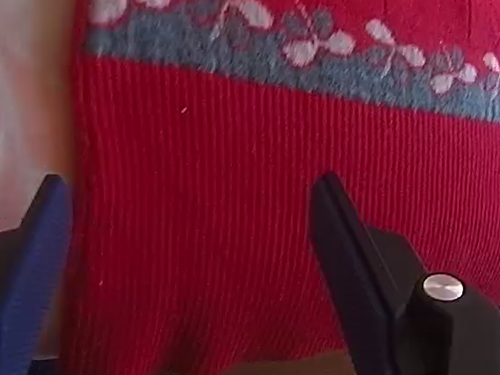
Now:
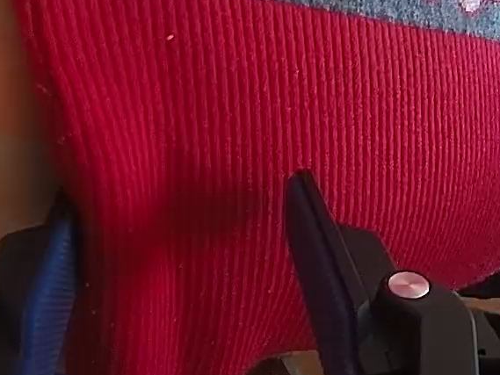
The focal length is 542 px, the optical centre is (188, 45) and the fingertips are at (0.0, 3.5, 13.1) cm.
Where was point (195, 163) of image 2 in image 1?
[196, 204]
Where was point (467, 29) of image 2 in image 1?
[435, 107]
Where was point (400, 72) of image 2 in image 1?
[368, 143]
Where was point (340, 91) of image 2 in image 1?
[315, 157]
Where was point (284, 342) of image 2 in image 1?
[263, 350]
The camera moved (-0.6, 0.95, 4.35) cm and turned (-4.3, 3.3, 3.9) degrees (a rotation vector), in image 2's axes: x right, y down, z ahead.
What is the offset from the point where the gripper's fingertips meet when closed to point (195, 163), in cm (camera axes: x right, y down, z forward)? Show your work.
In image 1: (196, 204)
Lens distortion: small
With the camera's turn undone = (196, 204) rotated by (4.3, -3.3, -3.9) degrees = (174, 161)
Disparity in x = 174 - 195 = -21 px
Pixels from centre = 174 - 188 = -14 px
Depth = (focal length * move right - pixels from centre * move ahead) / disparity = (542 * (-0.6) - (-14) * 4.35) / (-21) = (-325.2 - (-60.9)) / (-21) = -264.3 / (-21) = 12.6 cm
Right of the camera = (x - centre x) * depth / focal length = (195 - 188) * 12.6 / 542 = 0.2 cm
Down from the camera = (y - centre y) * depth / focal length = (163 - 45) * 12.6 / 542 = 2.7 cm
From the fingertips = (right, down, depth) - fingertips = (0.2, 2.7, 12.6) - (0.0, 3.5, 13.1) = (0.2, -0.8, -0.5) cm
Would closing now pinch that exact spot? yes
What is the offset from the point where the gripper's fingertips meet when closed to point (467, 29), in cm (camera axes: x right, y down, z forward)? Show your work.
In image 1: (435, 107)
Lens distortion: large, but it mostly cancels out here
With the camera's turn undone = (435, 107) rotated by (4.3, -3.3, -3.9) degrees = (399, 50)
Disparity in x = 399 - 467 = -68 px
Pixels from centre = 399 - 188 = 211 px
Depth = (focal length * move right - pixels from centre * move ahead) / disparity = (542 * (-0.6) - 211 * 4.35) / (-68) = (-325.2 - 917.85) / (-68) = -1243.05 / (-68) = 18.3 cm
Right of the camera ≈ 10.4 cm
Down from the camera ≈ -0.6 cm
From the fingertips = (right, down, depth) - fingertips = (10.4, -0.6, 18.3) - (0.0, 3.5, 13.1) = (10.4, -4.1, 5.2) cm
Would closing now pinch that exact spot? no
